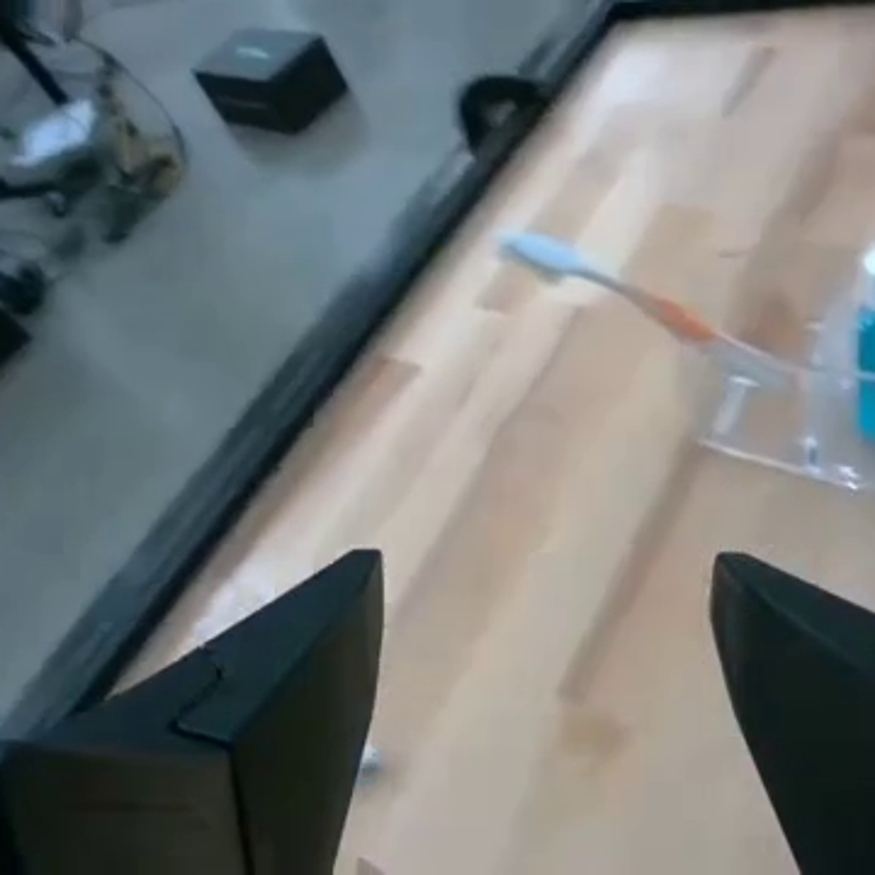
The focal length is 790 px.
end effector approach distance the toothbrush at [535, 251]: 203 mm
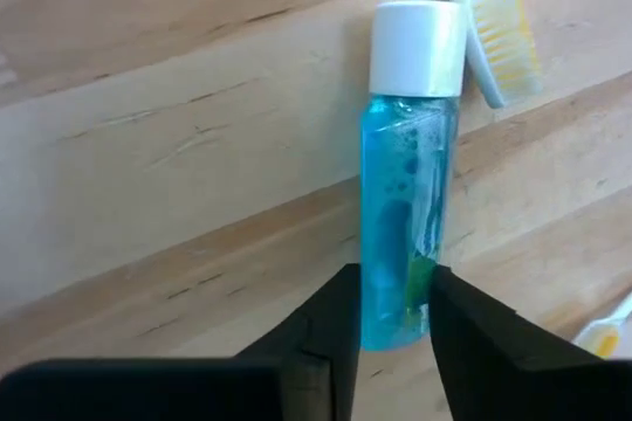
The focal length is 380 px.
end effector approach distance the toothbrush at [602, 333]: 41 mm
